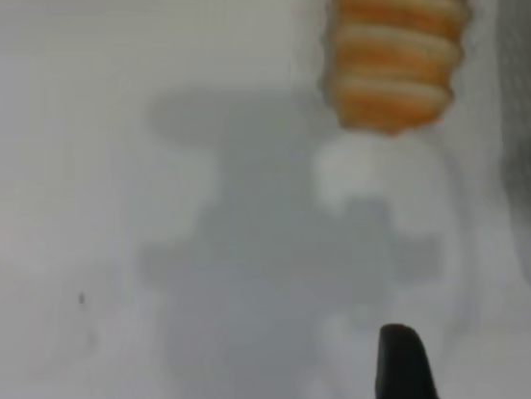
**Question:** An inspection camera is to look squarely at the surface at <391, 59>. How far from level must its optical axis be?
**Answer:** 77 deg

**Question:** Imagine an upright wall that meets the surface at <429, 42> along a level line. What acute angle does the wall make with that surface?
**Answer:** 80 deg

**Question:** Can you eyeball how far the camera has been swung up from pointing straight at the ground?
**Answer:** 4 deg

